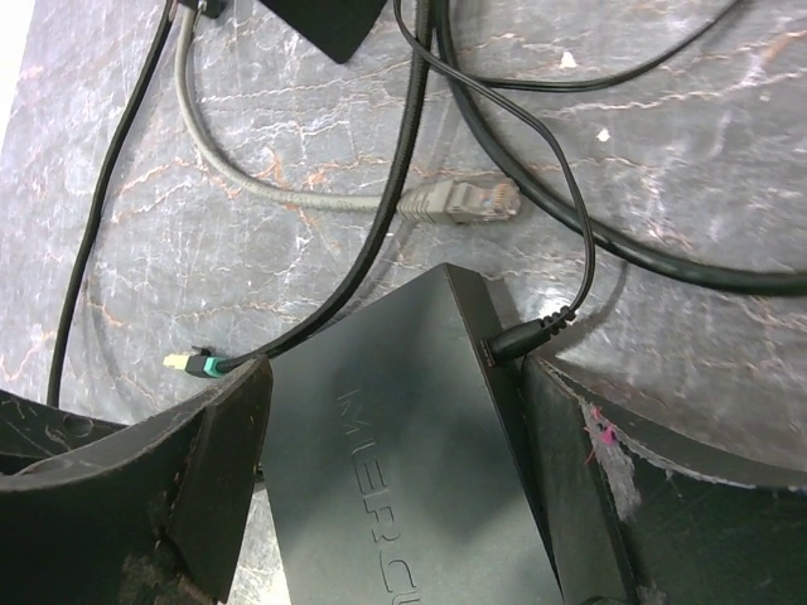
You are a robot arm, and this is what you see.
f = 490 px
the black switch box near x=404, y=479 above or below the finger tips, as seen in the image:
Below.
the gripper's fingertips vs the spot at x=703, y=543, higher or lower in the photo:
Higher.
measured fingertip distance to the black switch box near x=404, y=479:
0.031 metres.
